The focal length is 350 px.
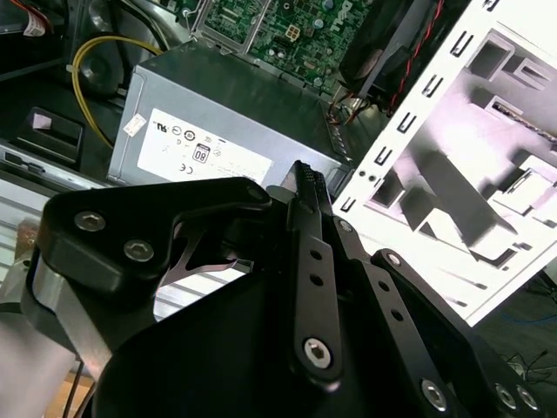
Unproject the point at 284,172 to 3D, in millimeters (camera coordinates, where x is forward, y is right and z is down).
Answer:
(221, 4, -22)

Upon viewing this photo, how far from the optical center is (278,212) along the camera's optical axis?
0.118 metres

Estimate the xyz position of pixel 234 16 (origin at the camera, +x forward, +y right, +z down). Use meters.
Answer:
(0.299, -0.038, -0.166)

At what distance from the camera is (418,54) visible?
0.179 meters

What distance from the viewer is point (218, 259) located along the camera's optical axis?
0.113m

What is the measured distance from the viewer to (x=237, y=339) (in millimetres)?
70

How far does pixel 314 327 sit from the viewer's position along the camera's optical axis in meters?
0.068

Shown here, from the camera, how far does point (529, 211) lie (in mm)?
393

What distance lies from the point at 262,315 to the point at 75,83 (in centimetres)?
26.2

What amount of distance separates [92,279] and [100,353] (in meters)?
0.015

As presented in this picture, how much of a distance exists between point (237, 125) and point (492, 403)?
0.176 m

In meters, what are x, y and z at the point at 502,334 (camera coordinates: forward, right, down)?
(1.793, 1.183, 0.673)

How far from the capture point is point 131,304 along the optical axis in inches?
2.83

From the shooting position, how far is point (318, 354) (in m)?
0.065

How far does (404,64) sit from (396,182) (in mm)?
198

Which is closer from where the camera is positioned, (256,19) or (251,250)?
(251,250)

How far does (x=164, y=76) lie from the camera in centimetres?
19.5

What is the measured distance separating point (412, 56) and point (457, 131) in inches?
8.62

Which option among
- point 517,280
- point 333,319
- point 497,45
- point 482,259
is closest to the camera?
point 333,319

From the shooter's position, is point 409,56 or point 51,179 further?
point 51,179

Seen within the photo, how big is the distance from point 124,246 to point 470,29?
0.178m

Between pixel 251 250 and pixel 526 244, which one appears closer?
pixel 251 250

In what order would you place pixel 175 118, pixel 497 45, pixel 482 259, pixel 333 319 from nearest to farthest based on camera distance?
1. pixel 333 319
2. pixel 175 118
3. pixel 497 45
4. pixel 482 259
